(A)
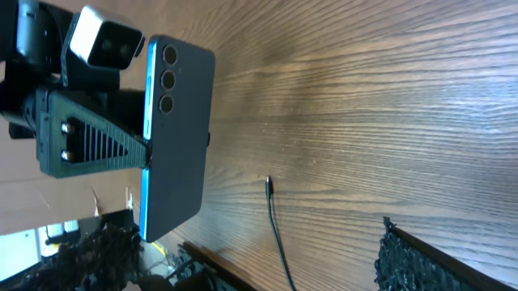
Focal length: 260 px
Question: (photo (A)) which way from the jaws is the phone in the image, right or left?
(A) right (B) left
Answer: B

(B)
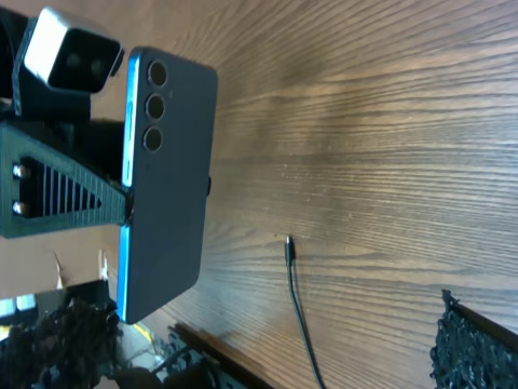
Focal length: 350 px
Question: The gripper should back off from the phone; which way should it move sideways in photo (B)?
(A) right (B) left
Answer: A

